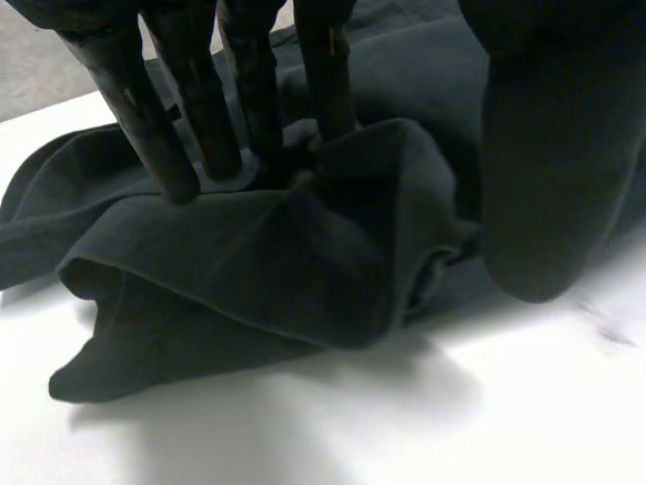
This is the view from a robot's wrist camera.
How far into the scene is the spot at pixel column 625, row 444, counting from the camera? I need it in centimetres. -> 20.1
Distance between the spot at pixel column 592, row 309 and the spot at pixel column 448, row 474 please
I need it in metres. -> 0.129
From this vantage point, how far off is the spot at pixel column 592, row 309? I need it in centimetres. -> 24.9
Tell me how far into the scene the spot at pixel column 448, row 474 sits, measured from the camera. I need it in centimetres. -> 20.1
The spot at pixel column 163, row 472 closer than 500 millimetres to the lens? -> Yep.
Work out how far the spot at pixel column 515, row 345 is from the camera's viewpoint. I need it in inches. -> 9.4
